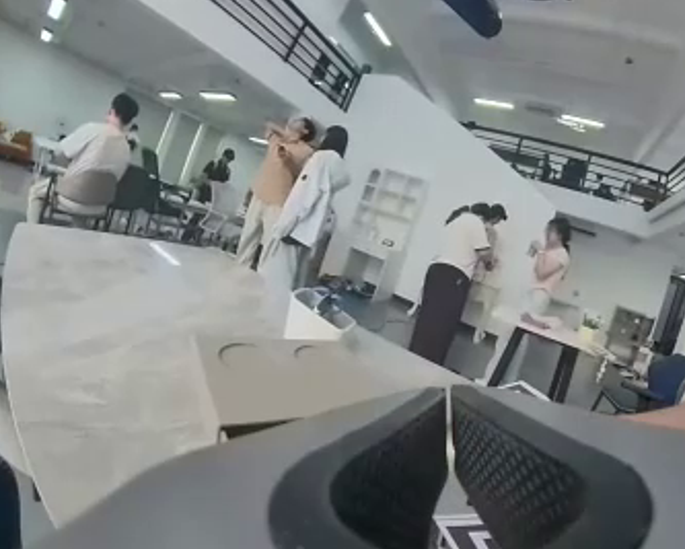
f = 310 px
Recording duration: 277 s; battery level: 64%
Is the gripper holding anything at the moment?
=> No, the gripper doesn't appear to be holding anything.
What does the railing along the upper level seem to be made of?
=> Dark painted metal
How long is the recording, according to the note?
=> 277 s
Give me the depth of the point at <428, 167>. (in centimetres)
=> Around 446 cm.
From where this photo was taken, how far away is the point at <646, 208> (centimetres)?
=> 397 cm or so.
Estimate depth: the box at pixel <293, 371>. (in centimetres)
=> I'd say 46 cm.
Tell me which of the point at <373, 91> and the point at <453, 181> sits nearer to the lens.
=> The nearer one is the point at <453, 181>.
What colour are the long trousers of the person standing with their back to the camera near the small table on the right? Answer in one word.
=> Black
